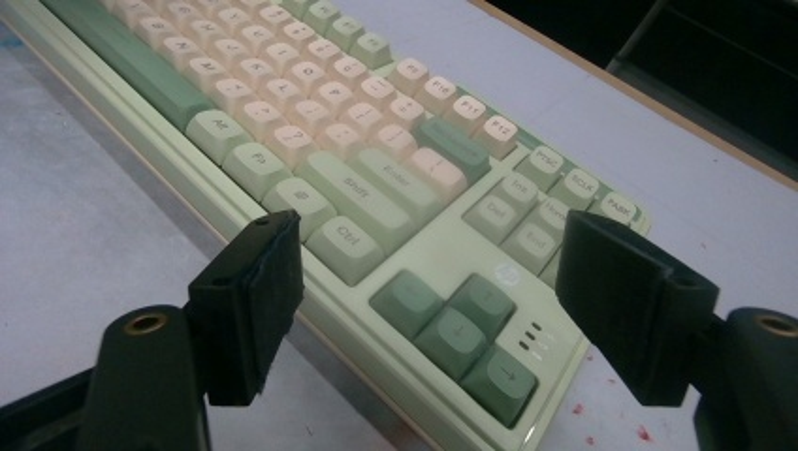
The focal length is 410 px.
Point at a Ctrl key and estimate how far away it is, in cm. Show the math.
Pixel: (341, 245)
Opposite edges: (323, 226), (368, 271)
Size in pixels = sqrt((368 - 323)^2 + (271 - 226)^2) = 64 px
True size ≈ 2.2 cm
Depth = focal length * true size / size in pixels = 410 * 2.2 / 64 = 14.1 cm
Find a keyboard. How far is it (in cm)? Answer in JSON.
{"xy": [258, 94], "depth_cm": 18.2}
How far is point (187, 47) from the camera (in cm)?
18.4
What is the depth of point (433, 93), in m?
0.205
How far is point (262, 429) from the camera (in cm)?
12.1
